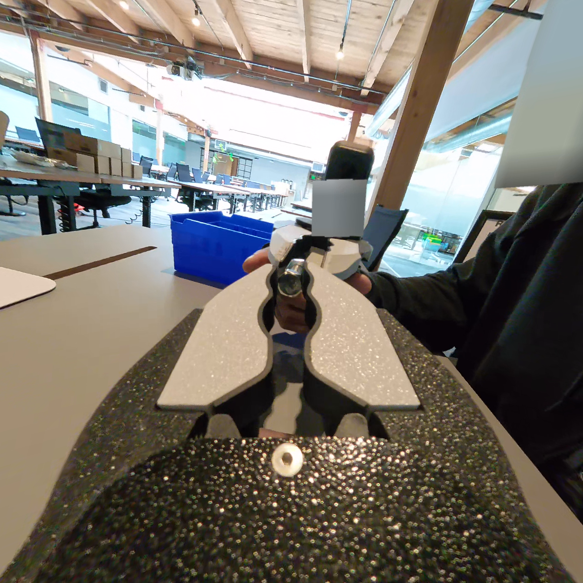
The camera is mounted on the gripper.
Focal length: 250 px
The camera depth at the spot at (12,55) is 4.82 m.
Along the camera's viewing axis, the spot at (398,250) is 4.71 m out.
The spot at (153,43) and the spot at (10,209) are 4.30 m apart.
Between the spot at (280,39) and the spot at (336,349), the nearer to the camera turns out to be the spot at (336,349).
The spot at (153,43) sits 4.86 m from the camera.
The spot at (280,39) lies at a distance from the spot at (12,55) of about 5.20 m.
Seen from the camera, the spot at (186,44) lies at a depth of 4.76 m.
